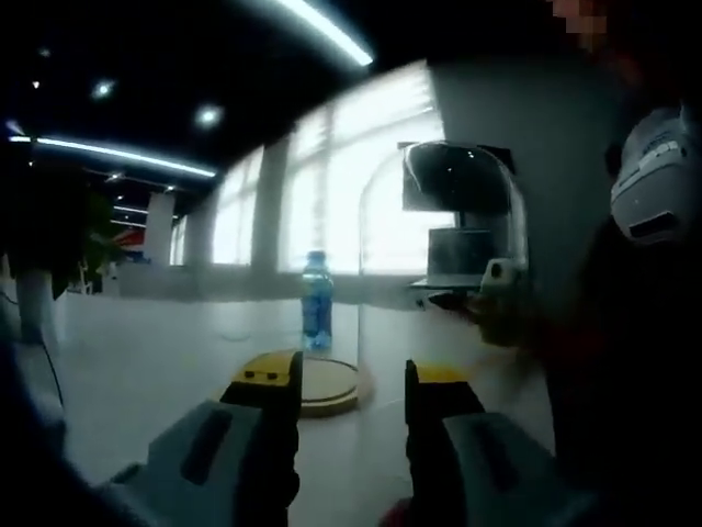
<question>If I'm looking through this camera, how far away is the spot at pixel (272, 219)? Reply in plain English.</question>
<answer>The spot at pixel (272, 219) sits 252.9 centimeters from the camera.</answer>
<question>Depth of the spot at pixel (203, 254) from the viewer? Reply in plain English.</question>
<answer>The depth of the spot at pixel (203, 254) is 391.0 centimeters.</answer>
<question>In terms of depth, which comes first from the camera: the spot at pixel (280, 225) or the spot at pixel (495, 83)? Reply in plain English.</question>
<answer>Out of the spot at pixel (280, 225) and the spot at pixel (495, 83), closest to the camera is the spot at pixel (495, 83).</answer>
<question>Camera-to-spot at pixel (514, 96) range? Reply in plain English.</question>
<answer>From the viewpoint of this photo, the spot at pixel (514, 96) is 101.5 centimeters away.</answer>
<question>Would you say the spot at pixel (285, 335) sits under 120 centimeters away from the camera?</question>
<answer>Yes.</answer>
